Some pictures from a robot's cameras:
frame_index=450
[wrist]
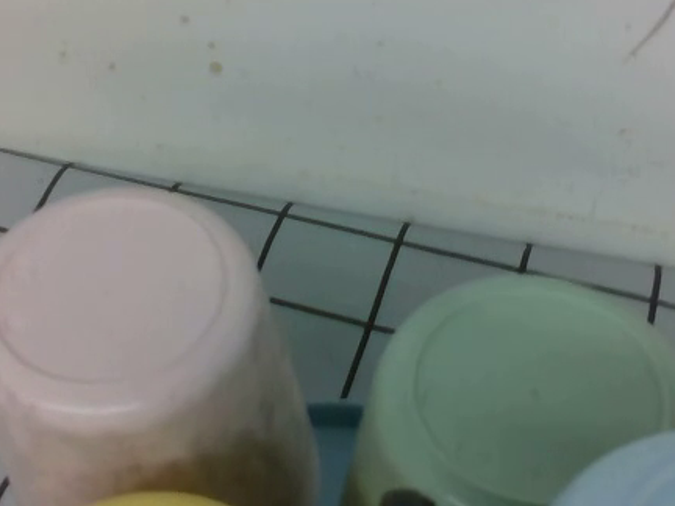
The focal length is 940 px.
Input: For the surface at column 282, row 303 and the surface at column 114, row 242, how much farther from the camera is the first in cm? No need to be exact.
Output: about 14 centimeters
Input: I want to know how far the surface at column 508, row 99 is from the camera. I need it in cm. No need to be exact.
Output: about 30 centimeters
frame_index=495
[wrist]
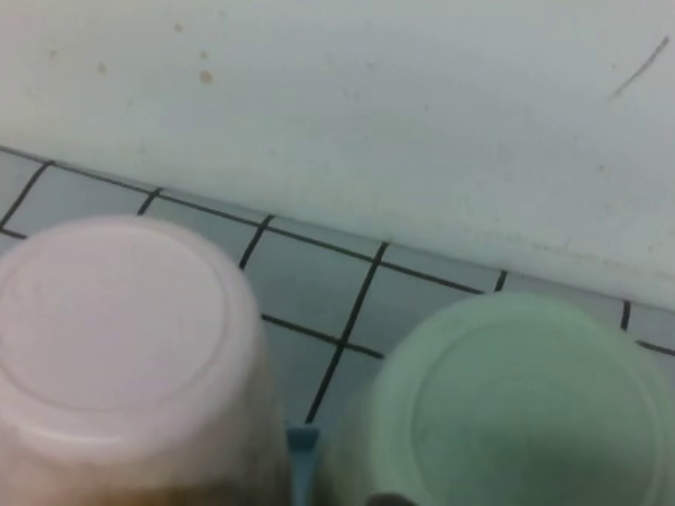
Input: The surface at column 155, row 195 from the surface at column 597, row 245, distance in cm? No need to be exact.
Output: about 16 centimeters
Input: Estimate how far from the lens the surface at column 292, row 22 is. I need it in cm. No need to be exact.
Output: about 29 centimeters
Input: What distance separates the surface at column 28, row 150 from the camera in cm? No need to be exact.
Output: about 37 centimeters
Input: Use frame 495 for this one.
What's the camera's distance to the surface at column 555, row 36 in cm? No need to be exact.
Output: about 27 centimeters
